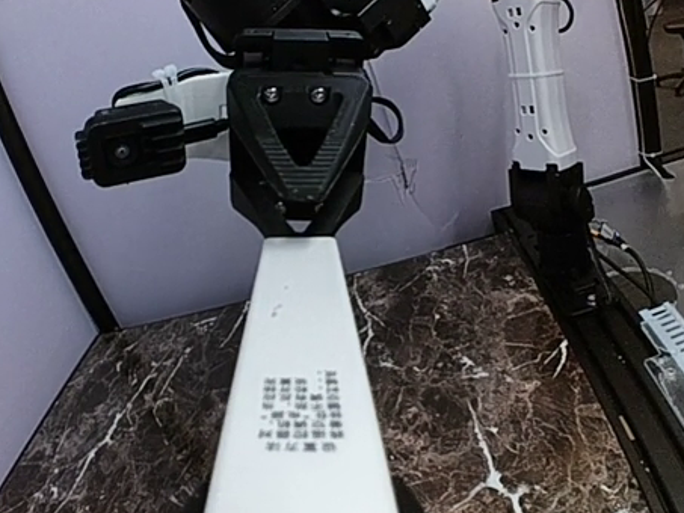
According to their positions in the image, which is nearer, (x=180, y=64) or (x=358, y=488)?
(x=358, y=488)

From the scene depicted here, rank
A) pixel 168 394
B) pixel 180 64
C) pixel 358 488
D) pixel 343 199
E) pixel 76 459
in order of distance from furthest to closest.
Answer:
1. pixel 180 64
2. pixel 168 394
3. pixel 76 459
4. pixel 343 199
5. pixel 358 488

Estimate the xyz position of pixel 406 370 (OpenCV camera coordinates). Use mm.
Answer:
(72, 125, 559)

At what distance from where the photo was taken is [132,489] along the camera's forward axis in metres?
0.496

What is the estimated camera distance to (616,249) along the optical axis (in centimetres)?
60.0

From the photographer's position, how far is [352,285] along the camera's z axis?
758 mm

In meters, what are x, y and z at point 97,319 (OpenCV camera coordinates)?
(-0.457, 0.123, 0.896)

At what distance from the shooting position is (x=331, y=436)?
8.7cm

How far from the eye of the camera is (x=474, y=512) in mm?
376

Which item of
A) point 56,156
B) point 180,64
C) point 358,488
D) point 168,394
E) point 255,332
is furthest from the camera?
point 56,156

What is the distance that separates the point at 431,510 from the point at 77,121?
853 mm

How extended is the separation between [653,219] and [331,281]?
65.4 centimetres

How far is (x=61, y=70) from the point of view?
713 millimetres

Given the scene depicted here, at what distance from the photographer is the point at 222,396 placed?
1.999 ft

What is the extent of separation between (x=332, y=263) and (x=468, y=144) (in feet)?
2.146

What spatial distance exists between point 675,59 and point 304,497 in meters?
4.357

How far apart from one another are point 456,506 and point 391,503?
1.206 feet

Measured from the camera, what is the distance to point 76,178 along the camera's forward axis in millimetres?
803

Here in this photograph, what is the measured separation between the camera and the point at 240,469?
76mm

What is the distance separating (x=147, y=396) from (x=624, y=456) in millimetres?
570

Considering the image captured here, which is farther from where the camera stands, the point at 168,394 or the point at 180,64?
the point at 180,64

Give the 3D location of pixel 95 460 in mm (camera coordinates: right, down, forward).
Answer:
(-294, 256, 551)

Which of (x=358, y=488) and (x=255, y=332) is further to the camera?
(x=255, y=332)
